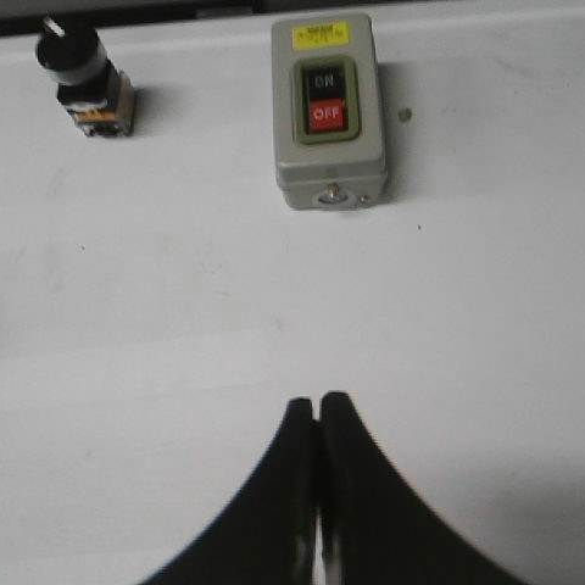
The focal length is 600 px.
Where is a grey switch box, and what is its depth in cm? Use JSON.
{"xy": [328, 134], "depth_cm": 30.4}
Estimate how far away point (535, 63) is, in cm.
37.3
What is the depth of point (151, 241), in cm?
34.6
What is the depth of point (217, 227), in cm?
34.7
